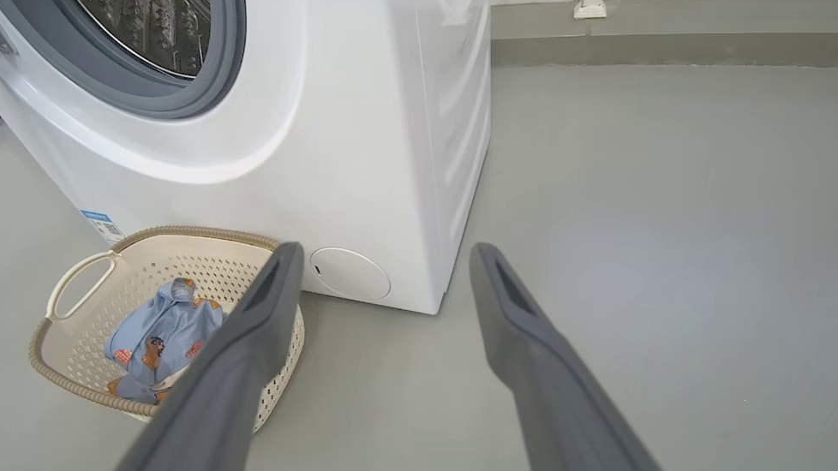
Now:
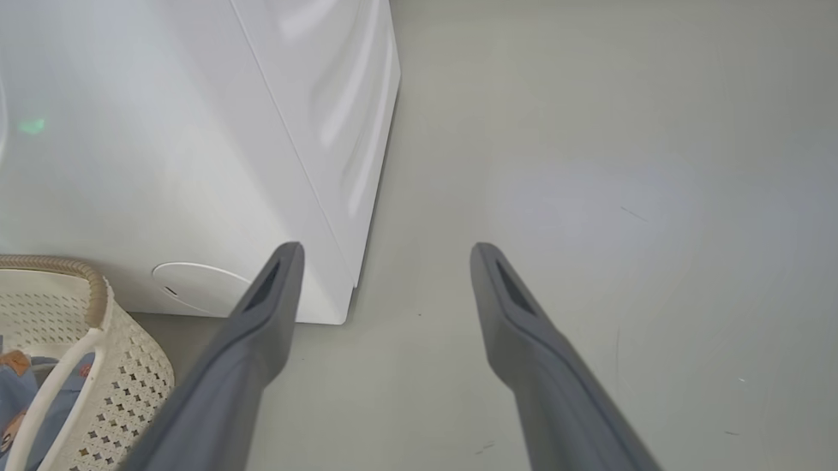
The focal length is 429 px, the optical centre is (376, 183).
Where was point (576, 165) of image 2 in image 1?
[631, 227]
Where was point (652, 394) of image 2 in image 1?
[670, 399]
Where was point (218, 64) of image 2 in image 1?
[415, 129]
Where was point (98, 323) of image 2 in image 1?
hidden
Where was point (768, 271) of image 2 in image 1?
[778, 326]
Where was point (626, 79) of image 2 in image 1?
[683, 163]
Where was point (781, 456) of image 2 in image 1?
[765, 456]
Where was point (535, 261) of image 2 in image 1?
[589, 294]
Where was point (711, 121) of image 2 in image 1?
[751, 206]
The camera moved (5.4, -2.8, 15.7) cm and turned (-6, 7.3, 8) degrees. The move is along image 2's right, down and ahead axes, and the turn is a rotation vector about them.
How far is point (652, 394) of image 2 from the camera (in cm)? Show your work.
In image 1: (670, 399)
Lens distortion: small
Corrected for the turn = (670, 399) rotated by (6, -7.3, -8) degrees = (607, 298)
Disparity in y = 298 - 394 = -96 px
Pixels from centre = 298 - 183 = 115 px
Depth = (focal length · move down - pixels from centre · move ahead) / disparity = (429 · (-2.8) - 115 · 15.7) / (-96) = (-1201.2 - 1805.5) / (-96) = -3006.7 / (-96) = 31.3 cm
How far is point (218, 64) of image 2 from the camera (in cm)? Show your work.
In image 1: (415, 129)
Lens distortion: small
Corrected for the turn = (415, 129) rotated by (6, -7.3, -8) degrees = (349, 82)
Disparity in x = 349 - 218 = 131 px
Pixels from centre = 349 - 376 = -27 px
Depth = (focal length · move right - pixels from centre · move ahead) / disparity = (429 · 5.4 - (-27) · 15.7) / 131 = (2316.6 - (-423.9)) / 131 = 2740.5 / 131 = 20.9 cm
